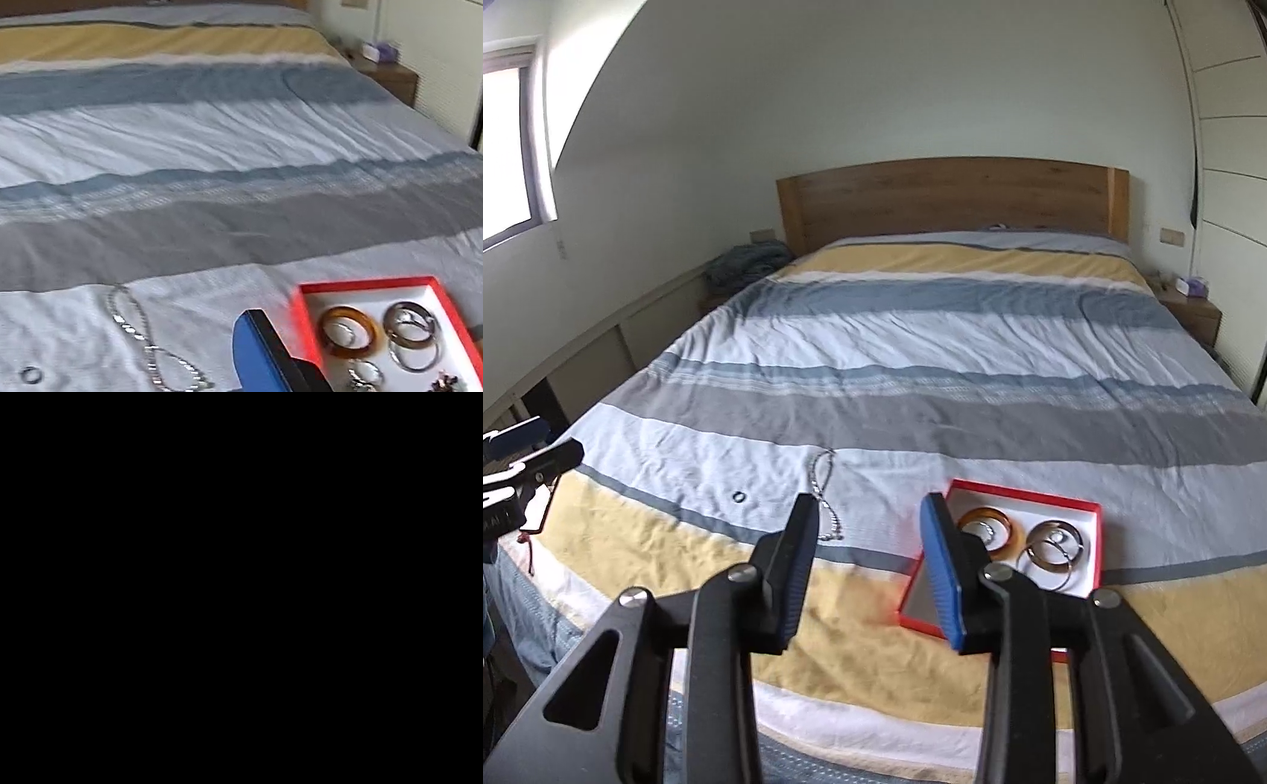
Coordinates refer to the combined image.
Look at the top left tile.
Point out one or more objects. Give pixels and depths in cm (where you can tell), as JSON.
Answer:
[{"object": "amber plastic bangle", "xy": [345, 327]}, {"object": "silver chain necklace", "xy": [153, 351]}, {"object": "shallow red-rimmed white cardboard tray", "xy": [463, 344], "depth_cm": 49.9}, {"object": "small dark ring", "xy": [31, 374]}]

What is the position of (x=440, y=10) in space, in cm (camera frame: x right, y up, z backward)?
(96.1, 81.1, -183.4)

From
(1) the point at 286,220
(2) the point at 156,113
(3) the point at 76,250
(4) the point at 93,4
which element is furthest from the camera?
(4) the point at 93,4

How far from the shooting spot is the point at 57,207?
0.661 m

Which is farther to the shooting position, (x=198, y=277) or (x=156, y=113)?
(x=156, y=113)

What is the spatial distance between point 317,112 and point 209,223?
23.28 inches

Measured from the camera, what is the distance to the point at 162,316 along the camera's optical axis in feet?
1.664

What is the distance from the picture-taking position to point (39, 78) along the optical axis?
1.164 metres

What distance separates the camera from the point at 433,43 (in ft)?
6.333

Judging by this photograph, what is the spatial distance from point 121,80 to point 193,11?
0.610 meters

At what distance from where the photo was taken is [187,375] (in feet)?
1.451

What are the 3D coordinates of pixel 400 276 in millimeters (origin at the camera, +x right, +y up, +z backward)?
(232, -109, -620)

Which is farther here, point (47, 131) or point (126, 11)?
point (126, 11)

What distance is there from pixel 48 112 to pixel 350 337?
2.671 ft

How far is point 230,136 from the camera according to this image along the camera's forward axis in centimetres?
94.9

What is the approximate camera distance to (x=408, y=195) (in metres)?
0.826

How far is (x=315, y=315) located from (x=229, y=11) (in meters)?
1.424

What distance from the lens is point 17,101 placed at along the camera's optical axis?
1.020m
